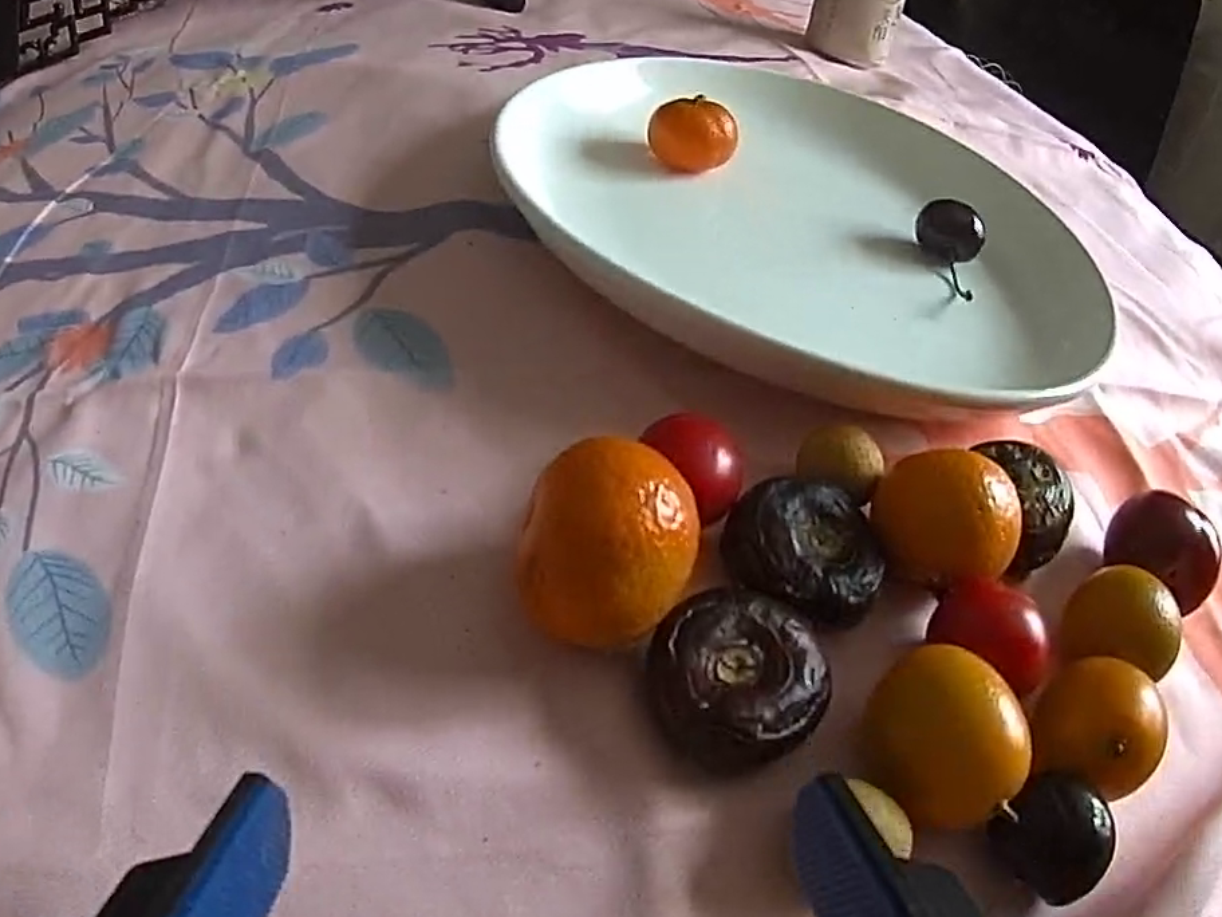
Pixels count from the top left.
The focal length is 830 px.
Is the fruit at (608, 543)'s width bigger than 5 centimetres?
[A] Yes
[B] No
[B] No
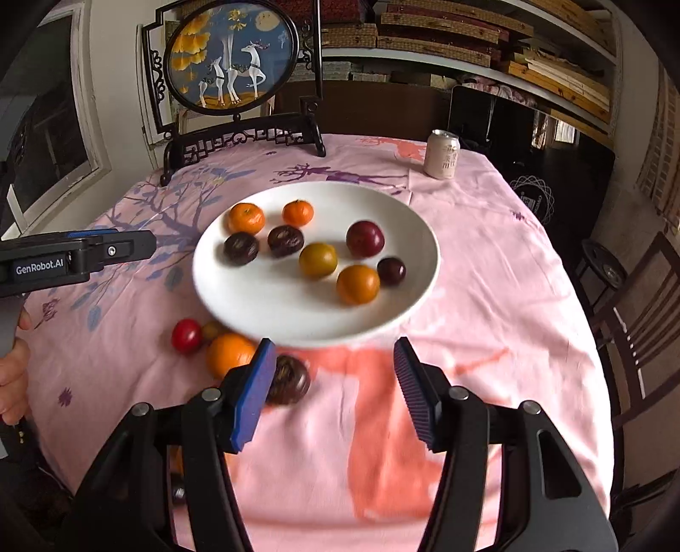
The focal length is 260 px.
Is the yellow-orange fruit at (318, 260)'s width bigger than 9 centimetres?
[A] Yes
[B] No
[B] No
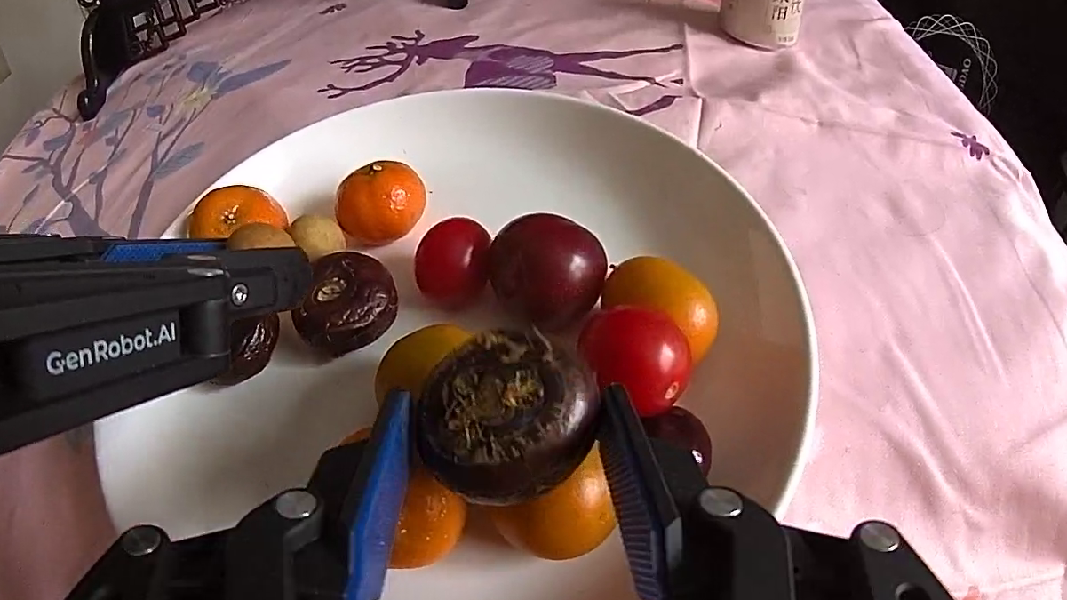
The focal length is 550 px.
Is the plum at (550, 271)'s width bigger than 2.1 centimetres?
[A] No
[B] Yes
[B] Yes
